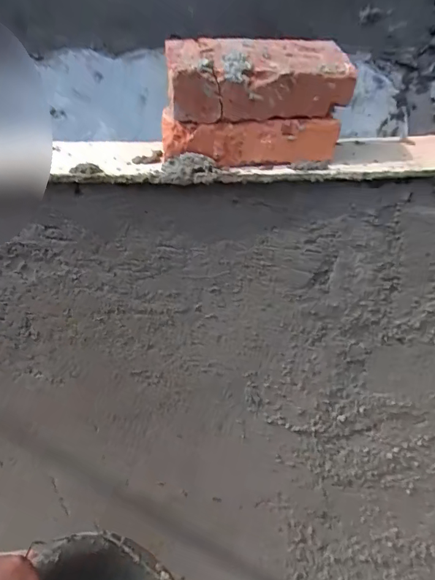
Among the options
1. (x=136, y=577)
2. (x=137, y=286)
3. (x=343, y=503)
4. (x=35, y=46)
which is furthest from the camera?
(x=35, y=46)

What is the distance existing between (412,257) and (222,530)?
51.4cm

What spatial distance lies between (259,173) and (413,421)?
38.1 cm

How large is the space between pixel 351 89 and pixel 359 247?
0.146 m

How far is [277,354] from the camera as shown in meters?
0.509

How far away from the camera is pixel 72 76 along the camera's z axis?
0.795m

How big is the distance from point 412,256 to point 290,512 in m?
0.434

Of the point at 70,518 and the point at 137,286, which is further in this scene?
the point at 70,518

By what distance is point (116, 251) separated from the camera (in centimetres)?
44.4

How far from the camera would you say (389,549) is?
70.3 centimetres

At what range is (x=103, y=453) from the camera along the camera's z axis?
1.950ft

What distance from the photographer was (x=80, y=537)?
1.777 ft

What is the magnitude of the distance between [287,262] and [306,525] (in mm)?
457

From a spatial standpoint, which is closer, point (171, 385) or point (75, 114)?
point (171, 385)

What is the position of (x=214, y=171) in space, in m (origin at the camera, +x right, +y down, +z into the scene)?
(-0.002, -0.106, 0.394)

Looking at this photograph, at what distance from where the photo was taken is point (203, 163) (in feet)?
1.285

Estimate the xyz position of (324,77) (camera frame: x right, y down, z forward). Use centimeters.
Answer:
(8.8, -17.5, 36.4)

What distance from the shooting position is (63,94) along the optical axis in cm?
81.0

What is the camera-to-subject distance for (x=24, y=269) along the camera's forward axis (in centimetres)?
45.2

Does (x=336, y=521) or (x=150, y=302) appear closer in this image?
(x=150, y=302)

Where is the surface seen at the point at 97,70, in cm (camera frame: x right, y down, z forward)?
(-21.6, -39.3, 79.2)

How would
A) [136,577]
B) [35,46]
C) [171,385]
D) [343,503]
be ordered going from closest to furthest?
[171,385] < [136,577] < [343,503] < [35,46]

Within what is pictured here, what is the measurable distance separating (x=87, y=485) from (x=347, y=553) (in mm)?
430
